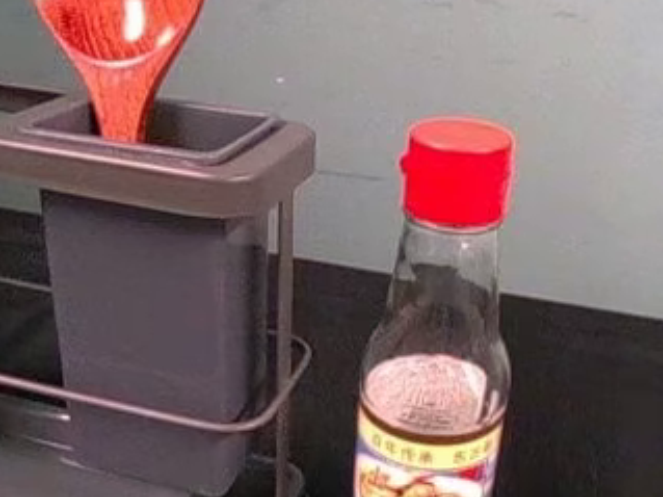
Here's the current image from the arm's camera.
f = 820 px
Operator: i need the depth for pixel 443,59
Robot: 76.8 cm from the camera.
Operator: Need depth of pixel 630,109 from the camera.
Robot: I'd estimate 73.8 cm.
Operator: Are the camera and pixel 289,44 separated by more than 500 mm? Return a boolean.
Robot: True
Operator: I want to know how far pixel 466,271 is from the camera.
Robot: I'd say 22.9 cm.
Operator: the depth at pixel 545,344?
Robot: It's 45.6 cm away.
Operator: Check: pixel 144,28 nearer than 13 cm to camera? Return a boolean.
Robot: False
